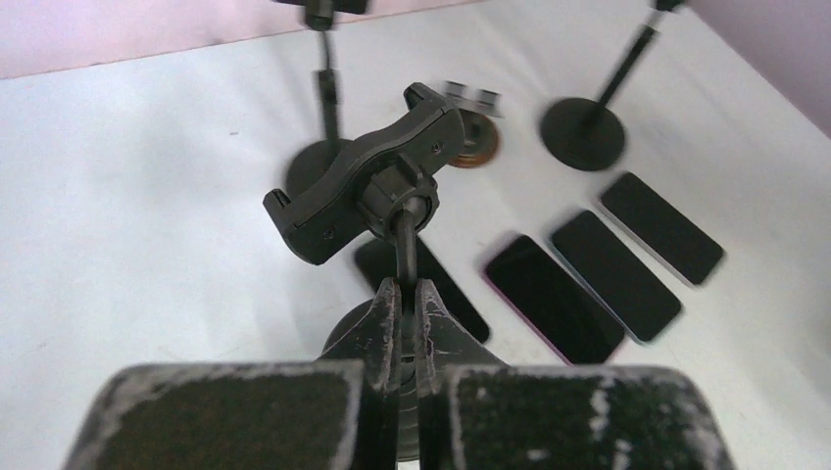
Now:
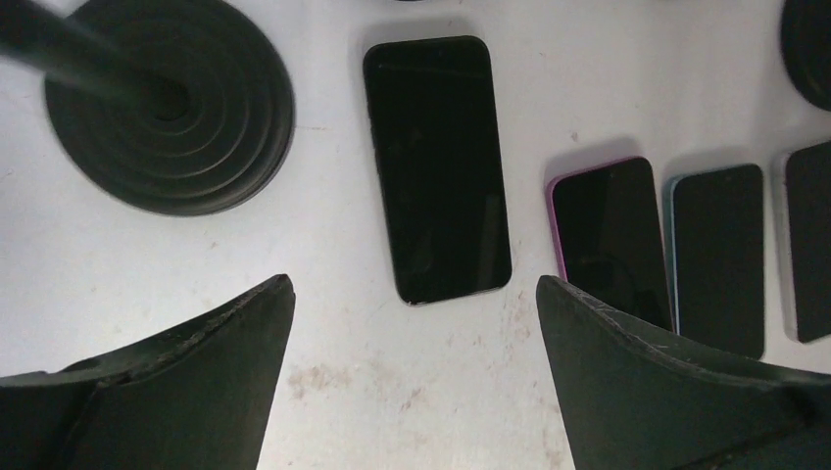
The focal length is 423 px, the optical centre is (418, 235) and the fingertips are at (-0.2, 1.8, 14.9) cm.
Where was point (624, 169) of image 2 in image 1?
[517, 245]
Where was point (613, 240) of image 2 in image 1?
[537, 282]
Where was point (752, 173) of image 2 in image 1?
[586, 214]
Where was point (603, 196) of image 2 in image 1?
[514, 263]
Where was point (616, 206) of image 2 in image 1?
[525, 264]
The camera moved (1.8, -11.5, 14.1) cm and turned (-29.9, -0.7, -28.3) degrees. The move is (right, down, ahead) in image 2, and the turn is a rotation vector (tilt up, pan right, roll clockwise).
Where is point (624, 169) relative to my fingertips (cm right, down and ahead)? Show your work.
Match in image 1: (517, 245)
Lens distortion: small
Without the rotation = (517, 245) rotated by (29.9, 0.7, 28.3) degrees = (572, 71)
Parallax in y = 71 − 169 = -98 px
Pixels from centre = 71 − 235 = -164 px
Depth = (focal length × move down − pixels from centre × move ahead) ÷ parallax = (423 × (-11.5) − (-164) × 14.1) ÷ (-98) = (-4864.5 − (-2312.4)) ÷ (-98) = -2552.1 ÷ (-98) = 26.0 cm
Right of the camera = (x − centre x) × depth ÷ focal length = (624 − 418) × 26.0 ÷ 423 = 12.7 cm
Down from the camera = (y − centre y) × depth ÷ focal length = (169 − 235) × 26.0 ÷ 423 = -4.1 cm
From the fingertips = (right, down, depth) − fingertips = (12.7, -4.1, 26.0) − (-0.2, 1.8, 14.9) = (12.9, -5.9, 11.1) cm
Is that point where the fingertips would close? no
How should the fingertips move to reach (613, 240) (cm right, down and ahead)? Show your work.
Match in image 1: (537, 282)
Lens distortion: small
Without the rotation = (537, 282) rotated by (29.9, 0.7, 28.3) degrees = (566, 118)
Parallax in y = 118 − 240 = -122 px
Pixels from centre = 118 − 235 = -117 px
Depth = (focal length × move down − pixels from centre × move ahead) ÷ parallax = (423 × (-11.5) − (-117) × 14.1) ÷ (-122) = (-4864.5 − (-1649.7)) ÷ (-122) = -3214.8 ÷ (-122) = 26.4 cm
Right of the camera = (x − centre x) × depth ÷ focal length = (613 − 418) × 26.4 ÷ 423 = 12.2 cm
Down from the camera = (y − centre y) × depth ÷ focal length = (240 − 235) × 26.4 ÷ 423 = 0.3 cm
From the fingertips = (right, down, depth) − fingertips = (12.2, 0.3, 26.4) − (-0.2, 1.8, 14.9) = (12.4, -1.5, 11.5) cm
Is that point where the fingertips would close? no
